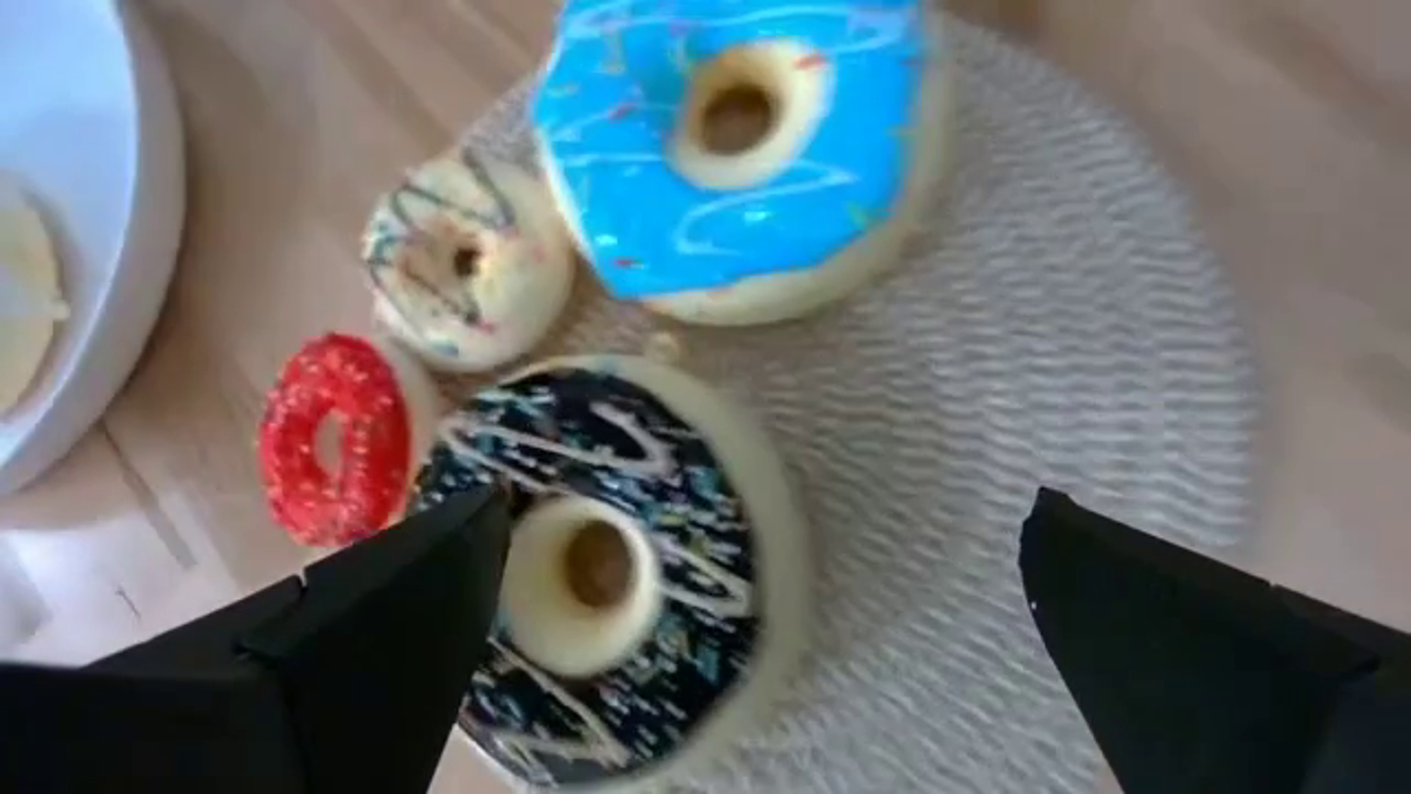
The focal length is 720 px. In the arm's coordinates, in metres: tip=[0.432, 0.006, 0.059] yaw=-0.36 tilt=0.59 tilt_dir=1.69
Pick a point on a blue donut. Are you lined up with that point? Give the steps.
Blue donut: pixel (677, 234)
Spot straight below the gripper: (803, 528)
Offset right in the picture ≈ -0.019 m
Offset up in the picture ≈ 0.053 m
Picture right, in the arm's axes = (cos(yaw), sin(yaw)) = (cos(-0.36), sin(-0.36)) = (0.936, -0.352)
Picture up, in the arm's axes = (-sin(yaw), cos(yaw)) = (0.352, 0.936)
Move = offset right × picture right + offset up × picture up = -0.019 × (0.936, -0.352) + 0.053 × (0.352, 0.936) = (0.001, 0.056) m
New position = tip + move = (0.432, 0.006) + (0.001, 0.056) = (0.433, 0.062) m
Length of the move = √(0.001² + 0.056²) = 0.056 m
Lined up (within 0.02 m)? 0.056 ≥ 0.02, so no
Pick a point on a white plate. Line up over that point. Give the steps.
White plate: pixel (91, 124)
Spot straight below the gripper: (803, 528)
Offset right in the picture ≈ -0.207 m
Offset up in the picture ≈ 0.118 m
Picture right, in the arm's axes = (cos(yaw), sin(yaw)) = (cos(-0.36), sin(-0.36)) = (0.936, -0.352)
Picture up, in the arm's axes = (-sin(yaw), cos(yaw)) = (0.352, 0.936)
Move = offset right × picture right + offset up × picture up = -0.207 × (0.936, -0.352) + 0.118 × (0.352, 0.936) = (-0.152, 0.183) m
New position = tip + move = (0.432, 0.006) + (-0.152, 0.183) = (0.280, 0.189) m
Length of the move = √((-0.152)² + 0.183²) = 0.238 m
Lined up already (within 0.02 m)? 0.238 ≥ 0.02, so no
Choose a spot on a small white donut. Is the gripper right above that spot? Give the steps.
Small white donut: pixel (468, 256)
Spot straight below the gripper: (803, 528)
Offset right in the picture ≈ -0.067 m
Offset up in the picture ≈ 0.056 m
Picture right, in the arm's axes = (cos(yaw), sin(yaw)) = (cos(-0.36), sin(-0.36)) = (0.936, -0.352)
Picture up, in the arm's axes = (-sin(yaw), cos(yaw)) = (0.352, 0.936)
Move = offset right × picture right + offset up × picture up = -0.067 × (0.936, -0.352) + 0.056 × (0.352, 0.936) = (-0.043, 0.076) m
New position = tip + move = (0.432, 0.006) + (-0.043, 0.076) = (0.389, 0.082) m
Length of the move = √((-0.043)² + 0.076²) = 0.087 m
Lined up (within 0.02 m)? 0.087 ≥ 0.02, so no
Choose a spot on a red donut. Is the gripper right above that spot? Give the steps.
Red donut: pixel (340, 387)
Spot straight below the gripper: (803, 528)
Offset right in the picture ≈ -0.094 m
Offset up in the picture ≈ 0.030 m
Picture right, in the arm's axes = (cos(yaw), sin(yaw)) = (cos(-0.36), sin(-0.36)) = (0.936, -0.352)
Picture up, in the arm's axes = (-sin(yaw), cos(yaw)) = (0.352, 0.936)
Move = offset right × picture right + offset up × picture up = -0.094 × (0.936, -0.352) + 0.030 × (0.352, 0.936) = (-0.077, 0.061) m
New position = tip + move = (0.432, 0.006) + (-0.077, 0.061) = (0.355, 0.067) m
Length of the move = √((-0.077)² + 0.061²) = 0.098 m
Lined up (within 0.02 m)? 0.098 ≥ 0.02, so no
